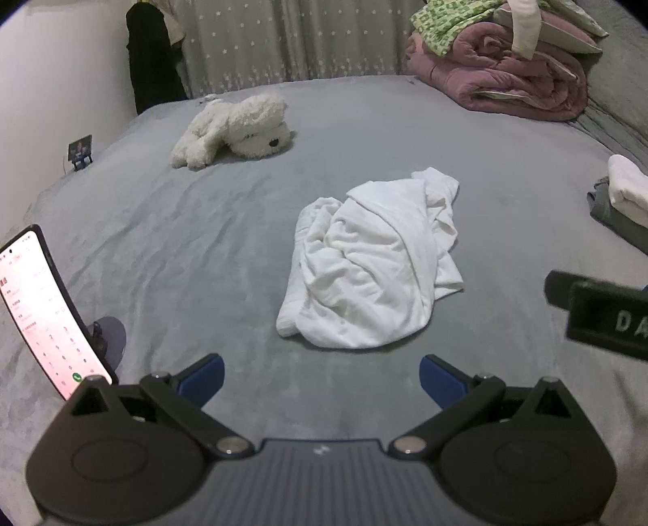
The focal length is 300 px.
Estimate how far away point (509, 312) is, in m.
0.229
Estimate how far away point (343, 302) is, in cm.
23.5
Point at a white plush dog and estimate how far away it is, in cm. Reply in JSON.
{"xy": [235, 129], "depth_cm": 47.5}
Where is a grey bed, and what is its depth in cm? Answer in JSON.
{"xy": [203, 242], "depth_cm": 34.5}
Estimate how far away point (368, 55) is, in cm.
174.3
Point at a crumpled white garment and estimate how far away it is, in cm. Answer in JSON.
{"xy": [373, 263], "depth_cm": 24.3}
